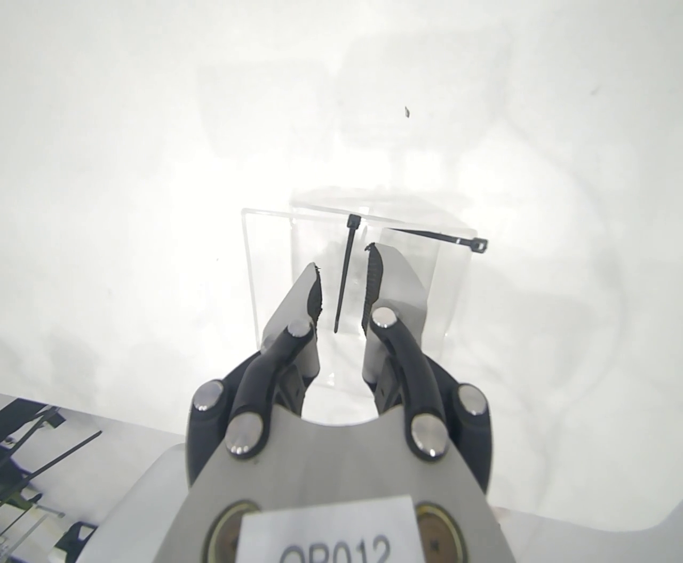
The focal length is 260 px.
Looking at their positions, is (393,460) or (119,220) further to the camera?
(119,220)

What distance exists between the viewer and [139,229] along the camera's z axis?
6.62 inches

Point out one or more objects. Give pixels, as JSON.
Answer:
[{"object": "clear box", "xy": [249, 265]}]

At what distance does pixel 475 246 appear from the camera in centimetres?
8.3

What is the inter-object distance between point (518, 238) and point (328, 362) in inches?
5.68

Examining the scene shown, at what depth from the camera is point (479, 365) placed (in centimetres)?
15.7

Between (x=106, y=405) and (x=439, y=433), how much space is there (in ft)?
1.261

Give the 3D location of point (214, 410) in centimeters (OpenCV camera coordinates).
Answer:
(-3.4, 3.7, 6.2)

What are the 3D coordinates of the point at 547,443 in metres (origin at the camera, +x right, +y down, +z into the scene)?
(0.143, 0.124, 0.170)

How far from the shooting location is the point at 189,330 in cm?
19.7

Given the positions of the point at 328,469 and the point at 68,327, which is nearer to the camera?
the point at 328,469

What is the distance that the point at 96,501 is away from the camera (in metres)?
2.371

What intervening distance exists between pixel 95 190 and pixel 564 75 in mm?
270

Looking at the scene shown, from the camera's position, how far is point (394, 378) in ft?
0.220

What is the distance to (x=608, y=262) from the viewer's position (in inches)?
4.74

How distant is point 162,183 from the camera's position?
15.0cm

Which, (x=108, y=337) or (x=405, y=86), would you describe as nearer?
(x=405, y=86)

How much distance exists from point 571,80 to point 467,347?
0.139 m
